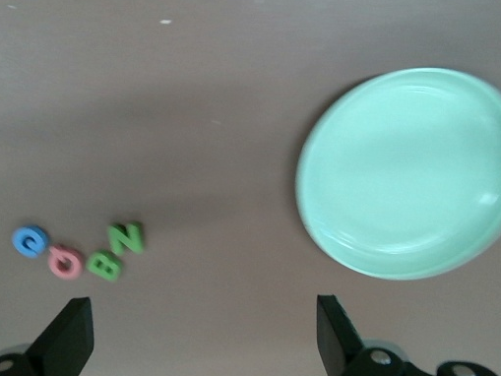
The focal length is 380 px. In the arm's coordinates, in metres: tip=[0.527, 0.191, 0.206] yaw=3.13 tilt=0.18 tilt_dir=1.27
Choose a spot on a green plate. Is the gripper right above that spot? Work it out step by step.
Green plate: at (414, 164)
Spot straight below the gripper: (227, 164)
Offset right in the picture ≈ 0.174 m
Offset up in the picture ≈ 0.001 m
Picture right, in the arm's axes = (cos(yaw), sin(yaw)) = (cos(3.13), sin(3.13)) = (-1.000, 0.012)
Picture up, in the arm's axes = (-sin(yaw), cos(yaw)) = (-0.012, -1.000)
Move = offset right · picture right + offset up · picture up = 0.174 · (-1.000, 0.012) + 0.001 · (-0.012, -1.000) = (-0.174, 0.001) m
New position = tip + move = (0.527, 0.191) + (-0.174, 0.001) = (0.353, 0.192) m
Distance to move = √((-0.174)² + 0.001²) = 0.174 m
Lined up (within 0.02 m)? 0.174 ≥ 0.02, so no
